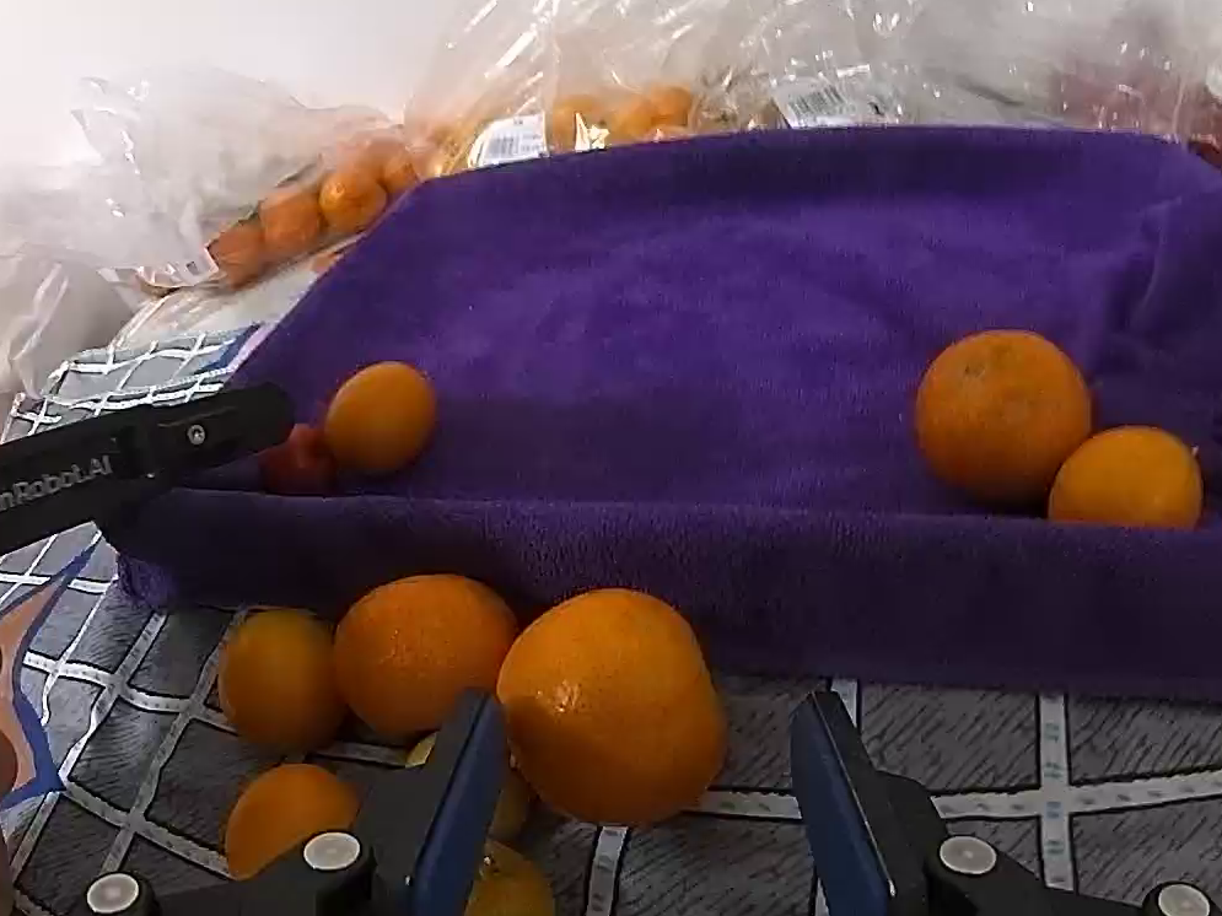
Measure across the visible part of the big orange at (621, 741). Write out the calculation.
Physical span: about 4.0 cm
Edges: (566, 600), (653, 823)
Span in the image = sqrt((653 - 566)^2 + (823 - 600)^2) = 239 px
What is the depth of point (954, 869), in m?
0.07
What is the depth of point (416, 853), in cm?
7.6
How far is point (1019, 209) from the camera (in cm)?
24.1
